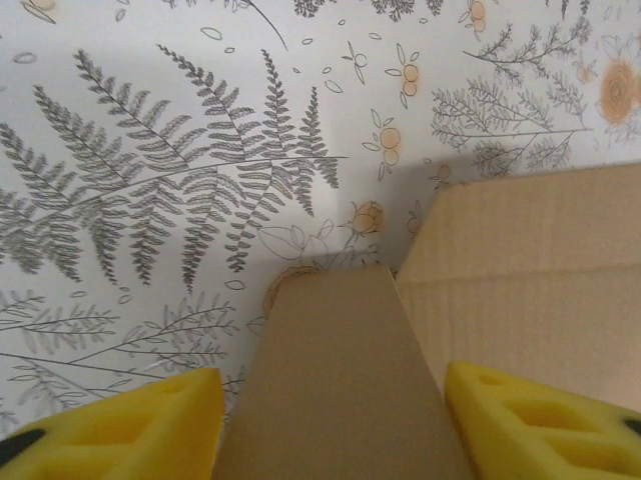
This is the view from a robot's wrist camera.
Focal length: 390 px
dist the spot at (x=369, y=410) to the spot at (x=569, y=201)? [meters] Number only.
0.144
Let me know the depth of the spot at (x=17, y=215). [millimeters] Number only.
142
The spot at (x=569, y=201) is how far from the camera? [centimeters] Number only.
17.2
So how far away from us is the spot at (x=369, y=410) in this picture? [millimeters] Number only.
81
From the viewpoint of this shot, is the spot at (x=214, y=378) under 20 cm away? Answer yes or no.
Yes
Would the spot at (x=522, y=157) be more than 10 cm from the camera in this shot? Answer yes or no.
Yes
